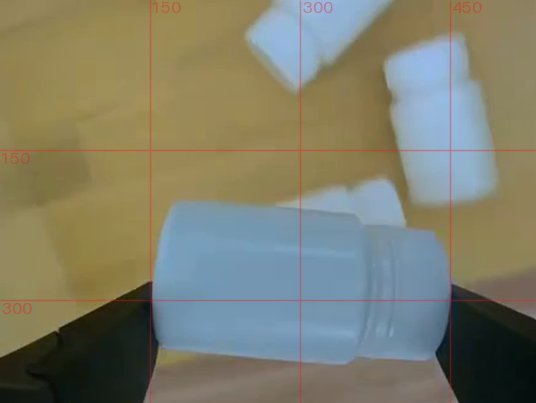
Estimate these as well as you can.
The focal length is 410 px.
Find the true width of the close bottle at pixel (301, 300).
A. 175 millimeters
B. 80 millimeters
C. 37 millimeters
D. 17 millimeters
C
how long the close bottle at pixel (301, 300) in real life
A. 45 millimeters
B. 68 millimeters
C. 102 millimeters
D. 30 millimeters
B
